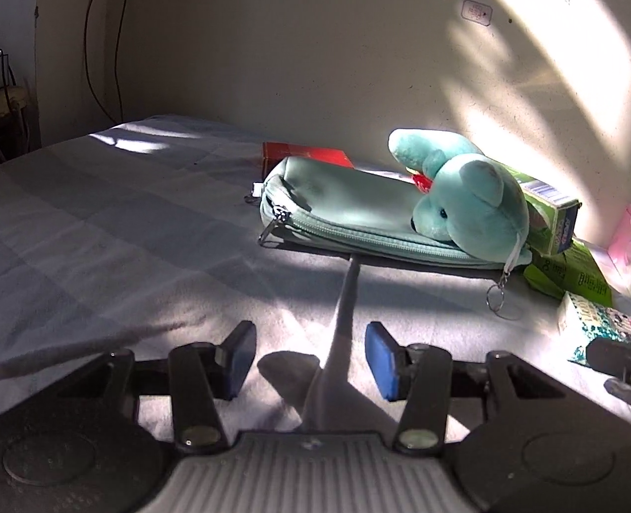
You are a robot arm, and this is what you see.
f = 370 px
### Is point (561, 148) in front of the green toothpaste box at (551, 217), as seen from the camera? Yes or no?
No.

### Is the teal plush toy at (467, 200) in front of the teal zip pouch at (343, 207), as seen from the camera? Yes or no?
Yes.

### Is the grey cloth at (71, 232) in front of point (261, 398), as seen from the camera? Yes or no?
No.

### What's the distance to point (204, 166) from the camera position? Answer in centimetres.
35 cm.

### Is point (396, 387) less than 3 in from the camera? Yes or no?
No.

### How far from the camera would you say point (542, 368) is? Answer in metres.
0.18 m.

